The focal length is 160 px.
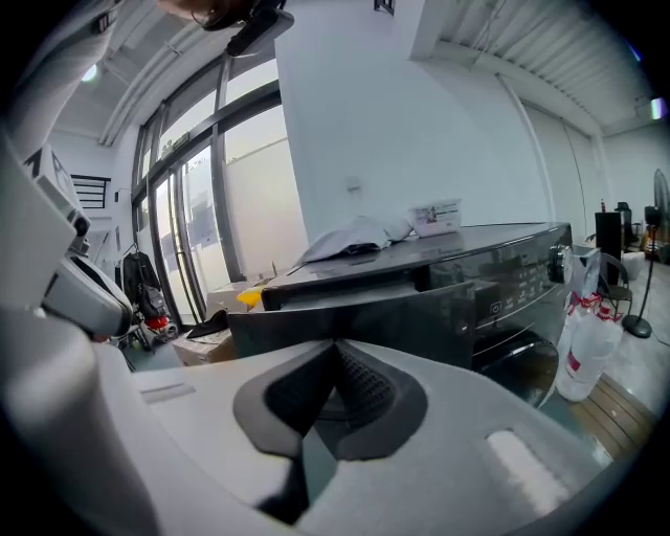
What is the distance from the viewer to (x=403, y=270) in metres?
0.159

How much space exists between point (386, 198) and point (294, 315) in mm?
990

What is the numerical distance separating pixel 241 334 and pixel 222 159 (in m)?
2.015

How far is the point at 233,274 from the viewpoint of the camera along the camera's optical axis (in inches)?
58.10

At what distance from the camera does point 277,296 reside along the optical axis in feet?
0.639

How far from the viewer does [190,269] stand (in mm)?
1539

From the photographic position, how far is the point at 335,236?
358 millimetres

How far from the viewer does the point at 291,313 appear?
4.69 inches

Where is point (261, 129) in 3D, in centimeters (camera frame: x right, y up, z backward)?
(-72.6, 137.1, -123.1)

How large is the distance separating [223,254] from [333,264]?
5.367 feet

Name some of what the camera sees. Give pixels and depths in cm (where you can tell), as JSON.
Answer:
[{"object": "white cloth", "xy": [351, 240], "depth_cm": 33.6}, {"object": "plastic bag", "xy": [581, 336]}]

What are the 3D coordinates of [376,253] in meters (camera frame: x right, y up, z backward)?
(0.082, 0.022, -0.297)

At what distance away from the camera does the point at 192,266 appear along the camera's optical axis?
156.5 centimetres

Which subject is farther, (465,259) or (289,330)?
(465,259)

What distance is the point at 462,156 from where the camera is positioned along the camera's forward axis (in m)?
0.783

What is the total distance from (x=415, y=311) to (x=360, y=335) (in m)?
0.045

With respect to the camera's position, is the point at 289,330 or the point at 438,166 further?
the point at 438,166

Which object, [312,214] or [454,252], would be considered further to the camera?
[312,214]
